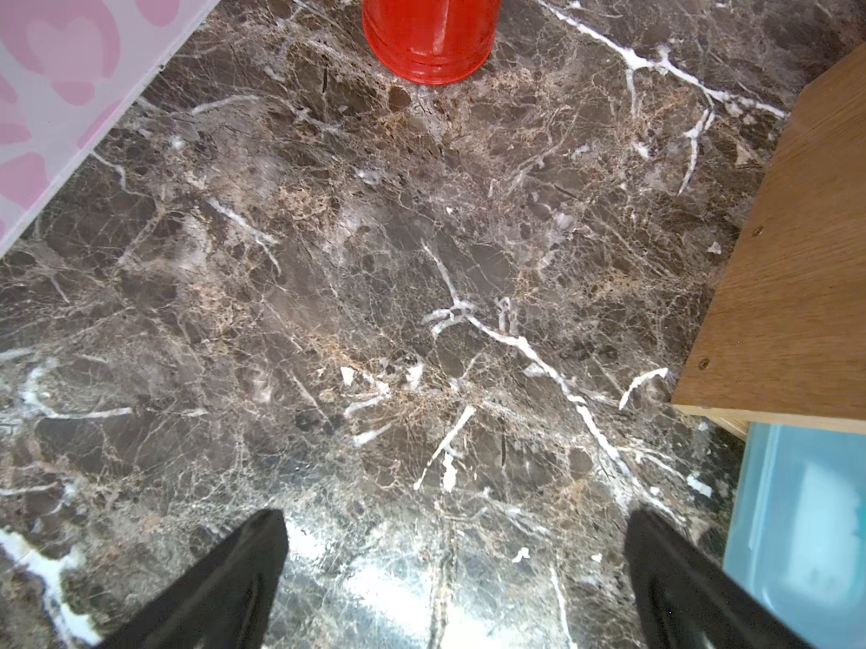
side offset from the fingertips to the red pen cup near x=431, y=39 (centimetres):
left by 1.3
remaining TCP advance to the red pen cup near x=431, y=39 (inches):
8.0
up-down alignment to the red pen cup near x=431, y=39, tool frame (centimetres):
up by 13.2
